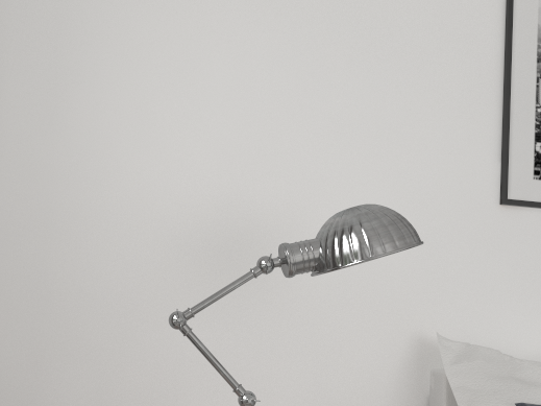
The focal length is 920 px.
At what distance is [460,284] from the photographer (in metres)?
2.43

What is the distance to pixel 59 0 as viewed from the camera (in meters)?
2.21

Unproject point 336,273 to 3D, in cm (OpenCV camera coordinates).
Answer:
(16, 18, 233)

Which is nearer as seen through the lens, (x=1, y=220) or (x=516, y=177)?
(x=1, y=220)

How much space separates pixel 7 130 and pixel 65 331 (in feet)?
1.59

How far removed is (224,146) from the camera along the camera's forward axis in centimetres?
228

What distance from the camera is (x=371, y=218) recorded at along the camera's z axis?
175 centimetres

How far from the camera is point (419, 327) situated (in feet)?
7.82

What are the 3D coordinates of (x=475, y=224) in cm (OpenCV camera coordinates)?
(54, 6, 247)

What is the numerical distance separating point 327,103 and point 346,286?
464 mm

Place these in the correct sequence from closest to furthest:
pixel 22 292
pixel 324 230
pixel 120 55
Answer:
pixel 324 230
pixel 22 292
pixel 120 55

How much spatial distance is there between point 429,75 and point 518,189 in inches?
15.1

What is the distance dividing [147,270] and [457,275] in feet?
2.67

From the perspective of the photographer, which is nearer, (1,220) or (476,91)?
(1,220)

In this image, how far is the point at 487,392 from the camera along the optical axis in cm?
214

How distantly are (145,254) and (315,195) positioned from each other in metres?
0.46

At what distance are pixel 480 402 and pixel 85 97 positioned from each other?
1160mm

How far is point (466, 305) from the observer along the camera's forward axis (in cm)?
243

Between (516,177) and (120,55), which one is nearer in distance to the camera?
(120,55)

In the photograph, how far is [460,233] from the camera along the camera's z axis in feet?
8.04

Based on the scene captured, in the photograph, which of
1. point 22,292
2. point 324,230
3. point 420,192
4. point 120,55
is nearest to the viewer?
point 324,230

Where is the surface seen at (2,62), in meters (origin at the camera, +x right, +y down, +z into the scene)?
(-0.62, -0.33, 2.15)

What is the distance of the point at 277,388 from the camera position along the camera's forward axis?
2.25 m
